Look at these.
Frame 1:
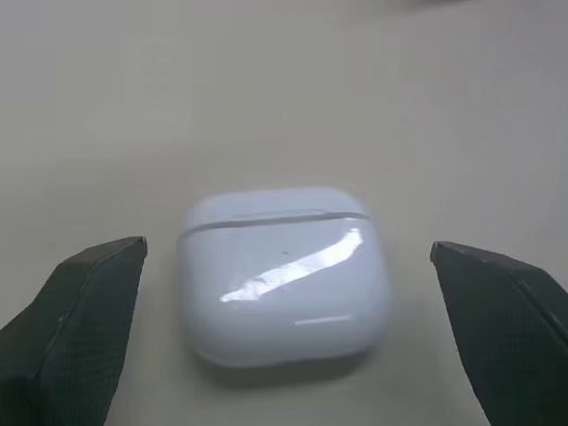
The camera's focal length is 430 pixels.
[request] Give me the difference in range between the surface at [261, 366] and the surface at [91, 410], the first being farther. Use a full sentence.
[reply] The surface at [261, 366] is farther from the camera than the surface at [91, 410] by 0.030 metres.
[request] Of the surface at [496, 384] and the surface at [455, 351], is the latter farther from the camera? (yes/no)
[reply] yes
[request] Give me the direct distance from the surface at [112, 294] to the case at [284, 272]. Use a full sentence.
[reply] The surface at [112, 294] and the case at [284, 272] are 0.034 metres apart.
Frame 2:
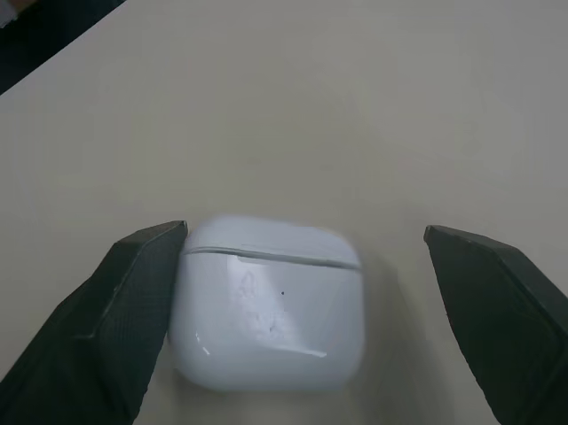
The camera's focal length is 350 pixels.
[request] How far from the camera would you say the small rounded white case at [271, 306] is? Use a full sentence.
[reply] Relative to the camera, the small rounded white case at [271, 306] sits at a depth of 0.079 metres.
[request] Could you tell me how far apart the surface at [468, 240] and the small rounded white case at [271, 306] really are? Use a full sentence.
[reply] Taking depth into account, the surface at [468, 240] and the small rounded white case at [271, 306] are 0.047 metres apart.
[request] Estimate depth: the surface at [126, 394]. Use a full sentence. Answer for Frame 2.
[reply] Relative to the camera, the surface at [126, 394] sits at a depth of 0.062 metres.
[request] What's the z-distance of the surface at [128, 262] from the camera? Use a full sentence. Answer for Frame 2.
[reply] The picture puts the surface at [128, 262] at a depth of 0.065 metres.
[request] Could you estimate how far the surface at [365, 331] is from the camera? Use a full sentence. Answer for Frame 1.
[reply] Measured from the camera, the surface at [365, 331] is 0.088 metres away.
